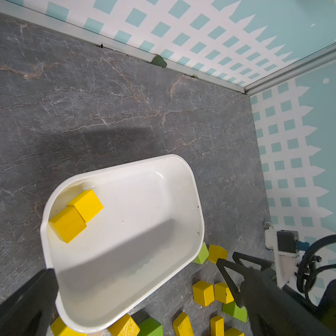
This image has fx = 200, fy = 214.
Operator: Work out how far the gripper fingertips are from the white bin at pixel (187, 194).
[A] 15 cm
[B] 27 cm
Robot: [B]
